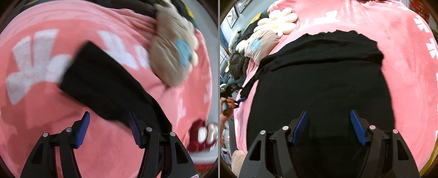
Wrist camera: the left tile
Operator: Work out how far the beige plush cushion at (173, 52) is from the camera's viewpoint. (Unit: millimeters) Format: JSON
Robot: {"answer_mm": 216}
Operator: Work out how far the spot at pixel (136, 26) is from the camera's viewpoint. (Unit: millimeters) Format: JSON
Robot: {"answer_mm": 228}
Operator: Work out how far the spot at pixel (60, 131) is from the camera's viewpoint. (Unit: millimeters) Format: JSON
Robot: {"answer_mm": 80}
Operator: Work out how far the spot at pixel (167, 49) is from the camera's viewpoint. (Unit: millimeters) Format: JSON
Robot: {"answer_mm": 225}
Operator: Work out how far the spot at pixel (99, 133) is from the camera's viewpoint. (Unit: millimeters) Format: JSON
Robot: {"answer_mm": 107}
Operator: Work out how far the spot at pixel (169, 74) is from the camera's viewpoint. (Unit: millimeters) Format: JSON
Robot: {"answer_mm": 252}
